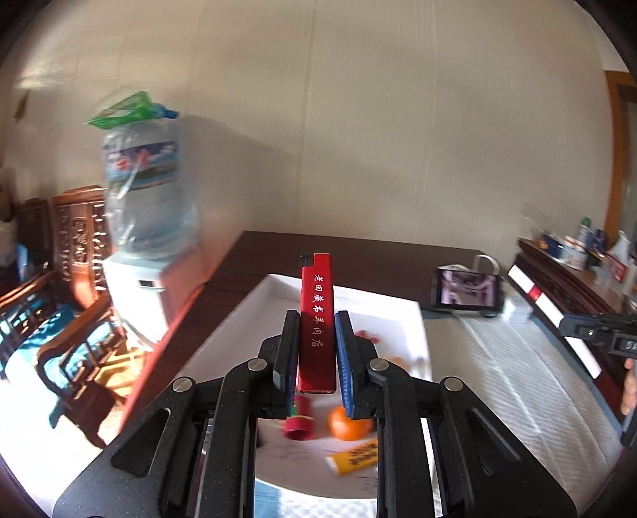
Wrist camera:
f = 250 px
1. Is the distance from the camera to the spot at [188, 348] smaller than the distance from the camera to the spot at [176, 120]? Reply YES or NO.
YES
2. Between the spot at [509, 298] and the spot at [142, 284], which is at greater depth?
spot at [142, 284]
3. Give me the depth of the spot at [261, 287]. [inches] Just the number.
15.1
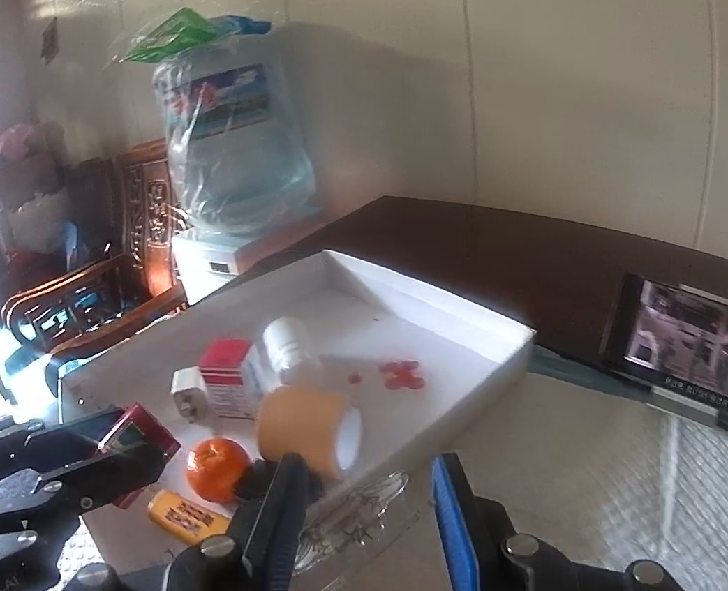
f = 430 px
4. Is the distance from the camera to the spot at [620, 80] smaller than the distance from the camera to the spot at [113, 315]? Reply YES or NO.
YES
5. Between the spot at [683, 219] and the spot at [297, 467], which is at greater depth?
spot at [683, 219]
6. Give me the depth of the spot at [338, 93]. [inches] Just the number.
31.1
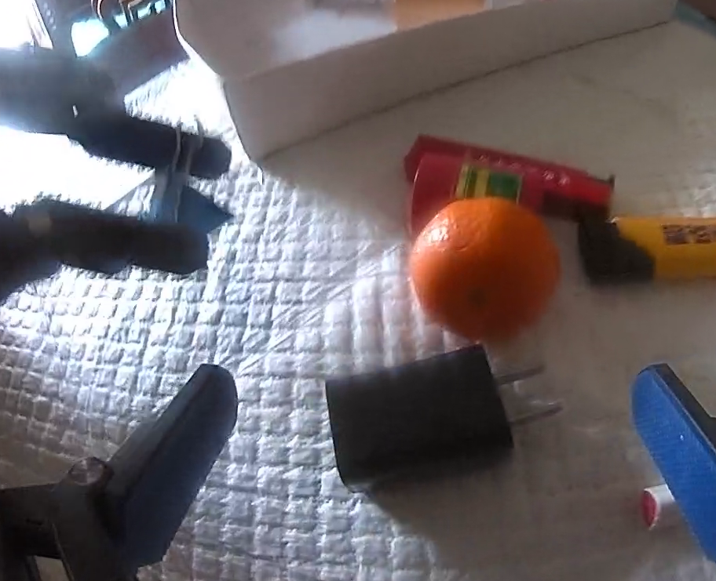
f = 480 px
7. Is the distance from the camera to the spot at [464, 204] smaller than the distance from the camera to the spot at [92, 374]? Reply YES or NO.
YES
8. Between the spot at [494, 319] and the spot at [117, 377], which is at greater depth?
spot at [117, 377]
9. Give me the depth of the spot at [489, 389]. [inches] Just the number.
4.4
